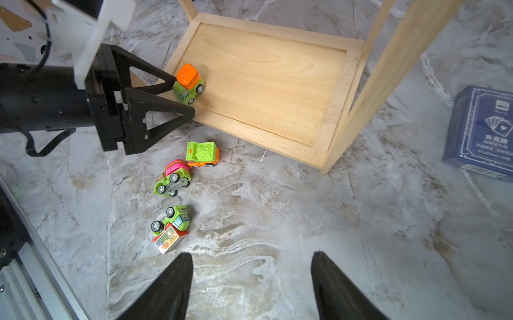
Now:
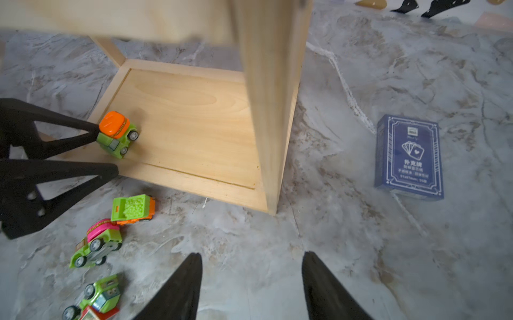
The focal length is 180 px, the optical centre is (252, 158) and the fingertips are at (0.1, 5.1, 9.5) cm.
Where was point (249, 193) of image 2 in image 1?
[305, 149]
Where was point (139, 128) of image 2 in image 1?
[205, 83]
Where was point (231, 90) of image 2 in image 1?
[297, 49]
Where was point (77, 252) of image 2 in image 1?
[159, 182]
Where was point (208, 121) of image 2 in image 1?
[270, 78]
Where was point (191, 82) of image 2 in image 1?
[257, 39]
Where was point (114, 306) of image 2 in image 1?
[186, 228]
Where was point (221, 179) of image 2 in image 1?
[280, 133]
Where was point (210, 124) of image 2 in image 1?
[273, 81]
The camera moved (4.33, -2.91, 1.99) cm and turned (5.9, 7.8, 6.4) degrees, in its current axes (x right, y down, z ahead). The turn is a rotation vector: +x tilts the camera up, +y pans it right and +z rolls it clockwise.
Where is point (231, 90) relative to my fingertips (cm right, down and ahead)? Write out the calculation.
In image 1: (297, 49)
Lens distortion: small
Corrected for the turn = (297, 49) rotated by (-5.9, -7.8, -6.4) degrees = (260, 72)
Shift in x = 260 − 231 = 29 px
Pixels from centre = 260 − 252 = 8 px
Depth = (focal length × move right − pixels from centre × move ahead) ÷ shift = (180 × 4.33 − 8 × 1.99) ÷ 29 = (779.4 − 15.92) ÷ 29 = 763.48 ÷ 29 = 26.3 cm
Right of the camera ≈ -3.1 cm
Down from the camera ≈ -9.4 cm
From the fingertips = (right, down, depth) − fingertips = (-3.1, -9.4, 26.3) − (0.1, 5.1, 9.5) = (-3.2, -14.5, 16.8) cm
Between the fingers? no
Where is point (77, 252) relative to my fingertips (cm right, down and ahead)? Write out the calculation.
In image 1: (159, 182)
Lens distortion: small
Corrected for the turn = (159, 182) rotated by (-5.9, -7.8, -6.4) degrees = (128, 217)
Shift in x = 128 − 77 = 51 px
Pixels from centre = 128 − 252 = -124 px
Depth = (focal length × move right − pixels from centre × move ahead) ÷ shift = (180 × 4.33 − (-124) × 1.99) ÷ 51 = (779.4 − (-246.76)) ÷ 51 = 1026.16 ÷ 51 = 20.1 cm
Right of the camera ≈ -19.6 cm
Down from the camera ≈ 9.9 cm
From the fingertips = (right, down, depth) − fingertips = (-19.6, 9.9, 20.1) − (0.1, 5.1, 9.5) = (-19.7, 4.8, 10.6) cm
Between the fingers? no
